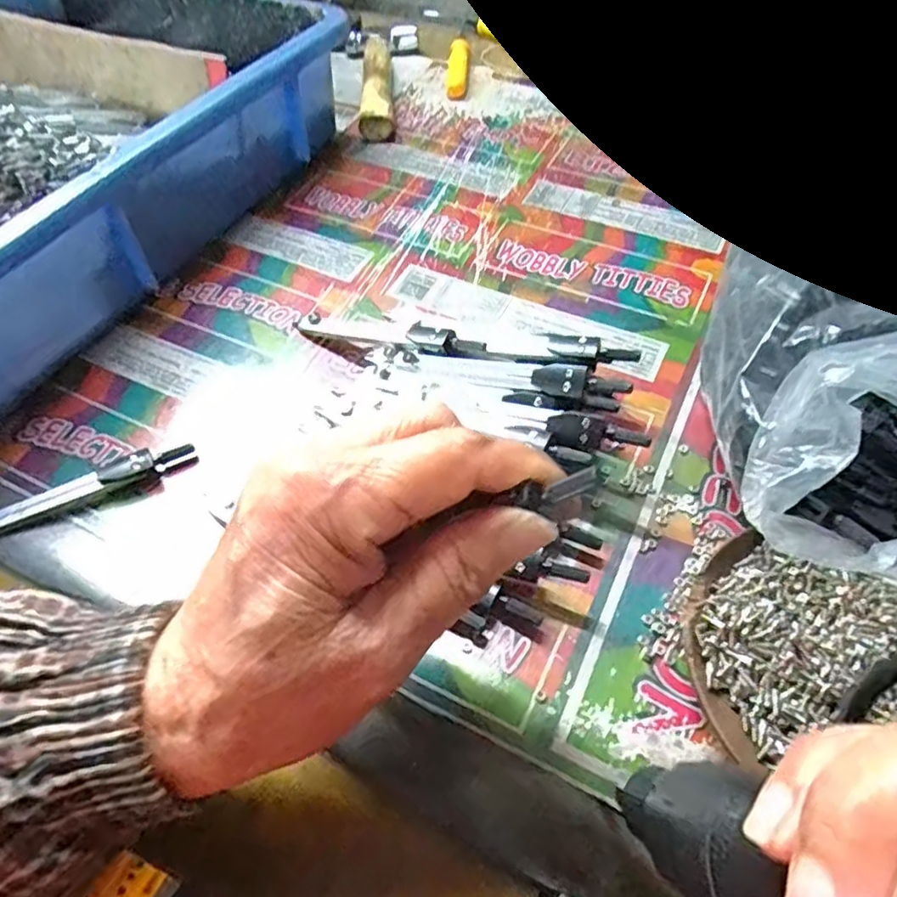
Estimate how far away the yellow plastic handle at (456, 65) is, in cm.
50.6
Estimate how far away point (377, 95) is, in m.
0.48
